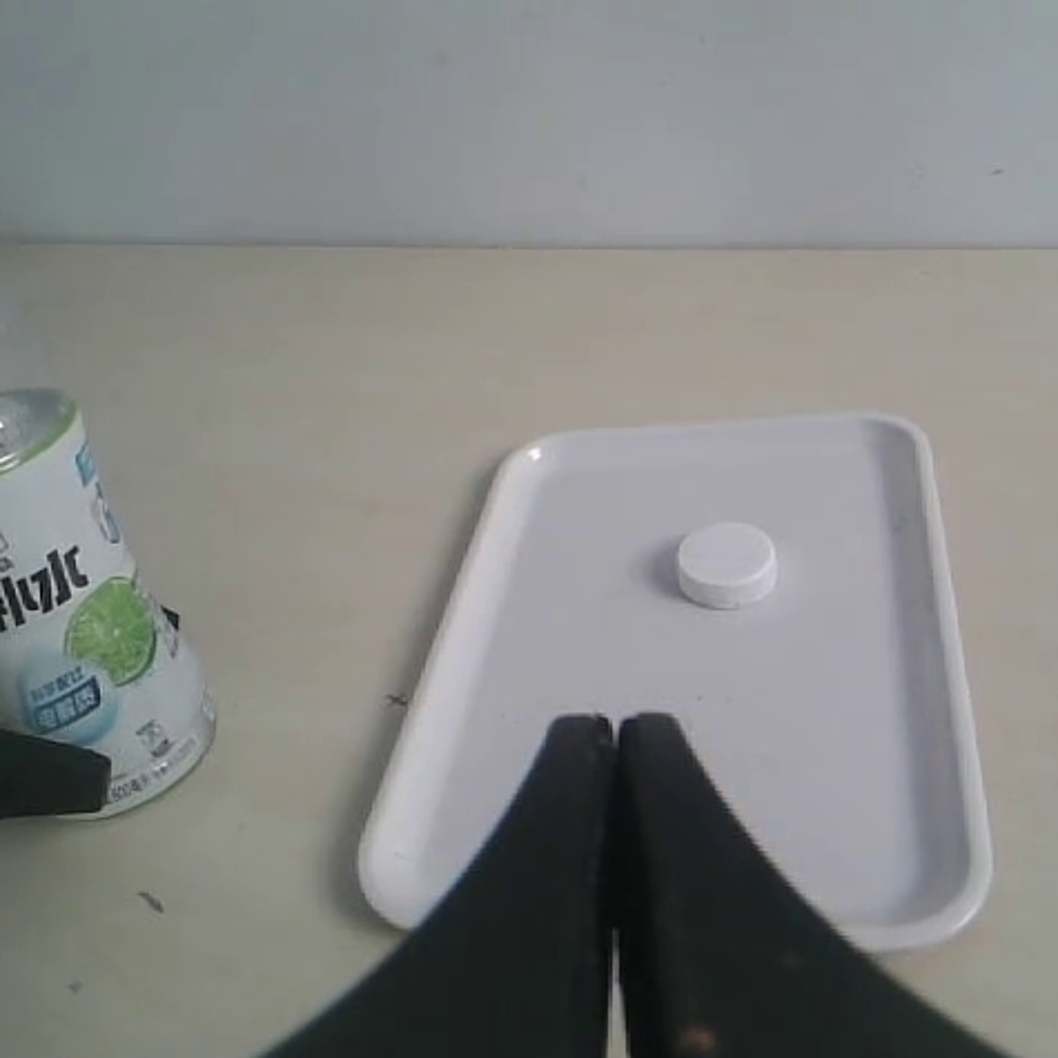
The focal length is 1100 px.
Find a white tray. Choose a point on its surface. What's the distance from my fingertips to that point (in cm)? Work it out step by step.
Where the fingertips would meet: at (618, 799), depth ≈ 12.0 cm
White tray: at (818, 696), depth ≈ 39.0 cm
Ahead = object depth - fingertip depth = 39.0 - 12.0 = 27.0 cm
Right of the fingertips ≈ 7.5 cm
Down from the fingertips ≈ 3.9 cm
Straight-line distance = √(ahead² + right² + down²) = √(27.0² + 7.5² + 3.9²) = 28.3 cm
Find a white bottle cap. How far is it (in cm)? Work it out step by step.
Location: (725, 557)
Edge pixels: (678, 565), (776, 565)
Span in pixels = 776 - 678 = 98 px
Physical span ≈ 3.9 cm
Distance = focal length × physical span / span in pixels = 1100 × 3.9 / 98 = 43.8 cm
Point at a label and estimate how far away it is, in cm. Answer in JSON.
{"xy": [21, 562], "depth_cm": 34.2}
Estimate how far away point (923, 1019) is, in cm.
6.6
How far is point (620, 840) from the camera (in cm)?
9.9
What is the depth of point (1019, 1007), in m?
0.300
